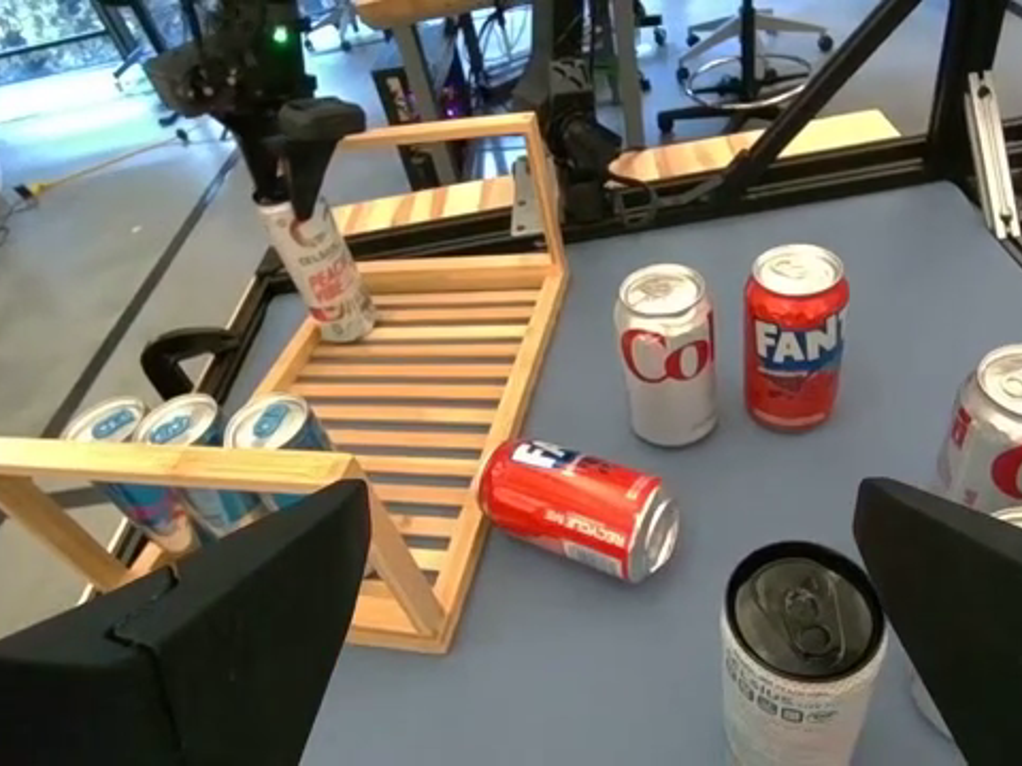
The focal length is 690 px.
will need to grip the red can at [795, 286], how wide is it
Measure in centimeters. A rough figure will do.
6 cm
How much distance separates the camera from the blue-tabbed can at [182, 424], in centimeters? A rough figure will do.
38 cm
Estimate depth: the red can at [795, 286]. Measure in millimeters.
419 mm
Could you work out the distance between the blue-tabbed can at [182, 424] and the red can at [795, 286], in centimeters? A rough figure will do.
37 cm
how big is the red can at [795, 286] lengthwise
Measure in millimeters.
126 mm
